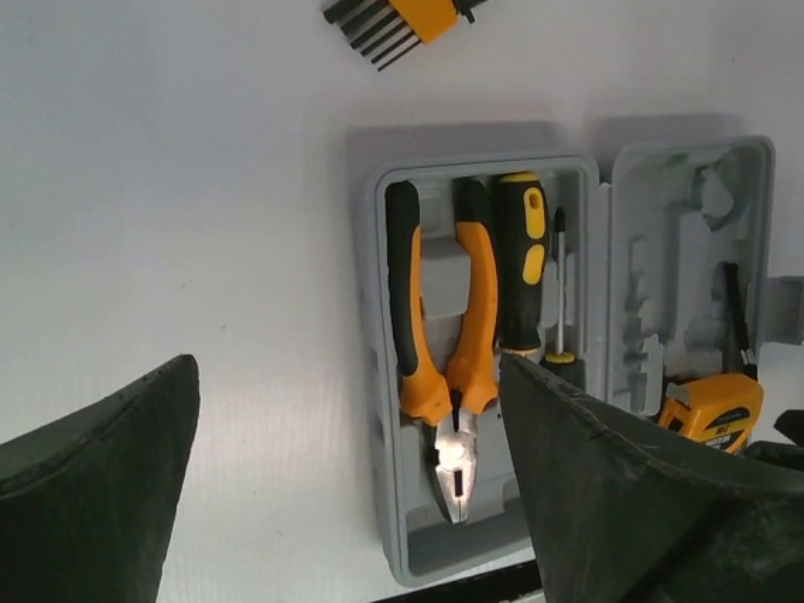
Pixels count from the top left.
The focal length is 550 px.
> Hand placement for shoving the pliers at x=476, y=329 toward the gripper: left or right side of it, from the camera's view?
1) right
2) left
1) right
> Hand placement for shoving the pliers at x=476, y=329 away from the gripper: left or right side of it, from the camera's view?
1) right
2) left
2) left
